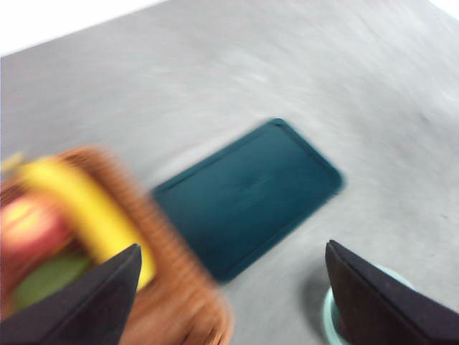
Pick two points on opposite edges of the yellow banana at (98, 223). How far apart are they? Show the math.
Physical size ~ 18.7 cm
Endpoints: (36, 160), (152, 278)
Size in the image = sqrt((152 - 36)**2 + (278 - 160)**2) = 165 px
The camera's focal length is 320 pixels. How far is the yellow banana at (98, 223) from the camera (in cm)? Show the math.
Depth = focal length * physical size / size in the image = 320 * 18.7 / 165 = 36.3 cm
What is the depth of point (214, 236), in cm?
43.0
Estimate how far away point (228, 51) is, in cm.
61.6
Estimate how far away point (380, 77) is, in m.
0.64
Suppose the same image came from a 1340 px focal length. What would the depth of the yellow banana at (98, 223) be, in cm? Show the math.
Depth = focal length * physical size / size in the image = 1340 * 18.7 / 165 = 151.9 cm
